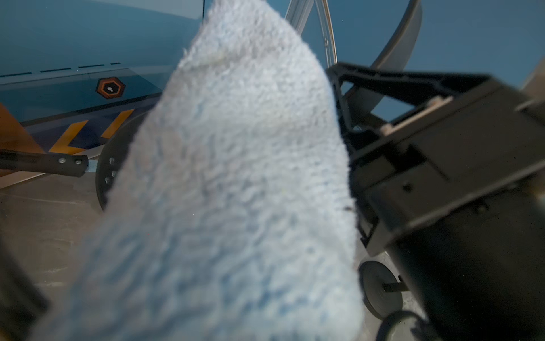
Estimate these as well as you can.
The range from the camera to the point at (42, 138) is 0.34 meters.
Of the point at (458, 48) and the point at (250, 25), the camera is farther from the point at (458, 48).
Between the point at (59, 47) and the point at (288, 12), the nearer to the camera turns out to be the point at (59, 47).
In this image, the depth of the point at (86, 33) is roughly 0.28 meters.
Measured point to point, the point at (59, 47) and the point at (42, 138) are 0.17 meters apart.
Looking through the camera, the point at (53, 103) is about 0.32 meters away.
